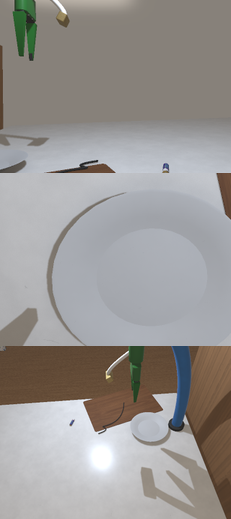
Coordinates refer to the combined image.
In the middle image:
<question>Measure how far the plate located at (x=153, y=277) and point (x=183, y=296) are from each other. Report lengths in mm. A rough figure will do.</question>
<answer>43</answer>
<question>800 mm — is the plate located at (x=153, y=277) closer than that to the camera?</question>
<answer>Yes.</answer>
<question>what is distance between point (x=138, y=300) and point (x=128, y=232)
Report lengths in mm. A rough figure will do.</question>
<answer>86</answer>
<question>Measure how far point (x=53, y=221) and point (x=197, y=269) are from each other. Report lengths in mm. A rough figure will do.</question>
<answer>167</answer>
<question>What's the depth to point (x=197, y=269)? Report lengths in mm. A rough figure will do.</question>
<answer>419</answer>
